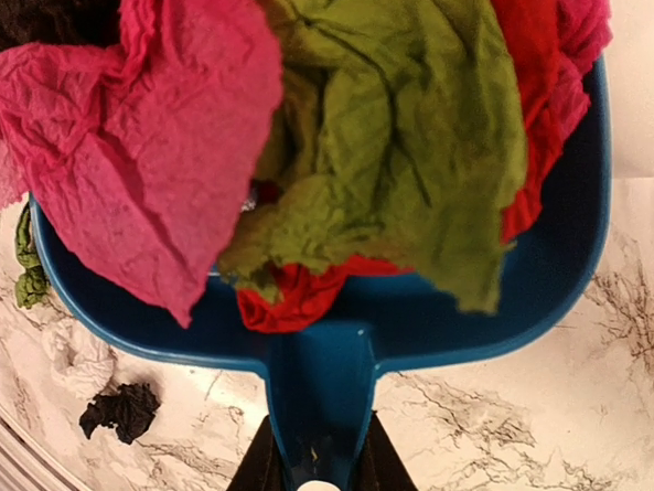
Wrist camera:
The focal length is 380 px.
In the actual world, the spot at pixel <278, 285> is how far from the spot at pixel <140, 392>?
Options: 33.0 centimeters | 17.3 centimeters
Answer: 17.3 centimeters
In the actual world, the spot at pixel <572, 311> is how far from the spot at pixel <313, 351>?
Options: 32.5 centimeters | 22.4 centimeters | 47.3 centimeters | 15.4 centimeters
Answer: 22.4 centimeters
In the actual world, the spot at pixel <417, 333> is how far from the spot at pixel <588, 385>?
Options: 11.1 centimeters | 24.2 centimeters | 2.3 centimeters | 5.1 centimeters
Answer: 24.2 centimeters
